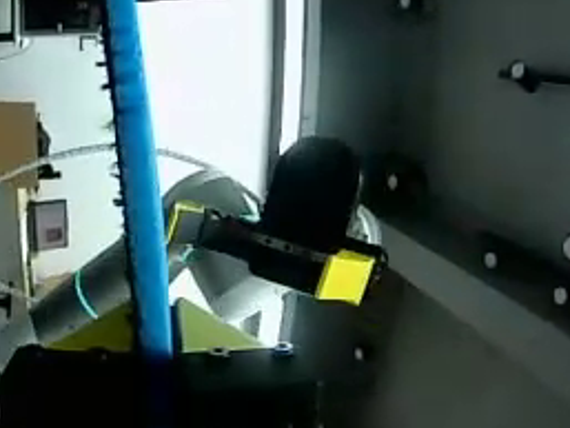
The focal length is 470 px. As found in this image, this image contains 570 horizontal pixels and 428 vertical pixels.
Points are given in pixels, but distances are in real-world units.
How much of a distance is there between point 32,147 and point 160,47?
4.185 ft

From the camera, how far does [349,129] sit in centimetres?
338.4

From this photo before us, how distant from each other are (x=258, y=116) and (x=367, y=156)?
0.88 m

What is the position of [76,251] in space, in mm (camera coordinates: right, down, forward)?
(-1476, 311, 3145)

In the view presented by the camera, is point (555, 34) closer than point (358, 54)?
Yes

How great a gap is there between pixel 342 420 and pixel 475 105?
314.0cm

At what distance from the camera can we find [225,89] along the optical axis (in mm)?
3279

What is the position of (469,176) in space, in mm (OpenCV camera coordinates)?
(1166, -184, 2786)

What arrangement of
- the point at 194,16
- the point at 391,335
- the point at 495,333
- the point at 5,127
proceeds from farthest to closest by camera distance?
the point at 391,335, the point at 194,16, the point at 495,333, the point at 5,127

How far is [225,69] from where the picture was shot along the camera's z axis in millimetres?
3234

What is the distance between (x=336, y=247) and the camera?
0.33 metres

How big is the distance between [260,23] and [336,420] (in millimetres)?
3642

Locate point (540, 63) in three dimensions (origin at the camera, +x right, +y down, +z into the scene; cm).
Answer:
(141.6, -69.7, 216.2)

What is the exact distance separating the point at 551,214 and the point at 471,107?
854 mm

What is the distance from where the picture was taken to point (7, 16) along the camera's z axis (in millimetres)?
2505

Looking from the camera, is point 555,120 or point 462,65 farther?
point 462,65

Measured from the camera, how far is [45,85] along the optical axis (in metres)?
2.71

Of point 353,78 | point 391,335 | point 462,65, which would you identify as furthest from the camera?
point 391,335

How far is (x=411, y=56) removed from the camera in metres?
3.15

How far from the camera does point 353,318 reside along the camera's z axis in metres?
3.96

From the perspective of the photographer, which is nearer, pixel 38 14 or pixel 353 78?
pixel 38 14

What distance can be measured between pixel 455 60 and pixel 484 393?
2.09 metres

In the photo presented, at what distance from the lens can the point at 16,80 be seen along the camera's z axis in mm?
2608
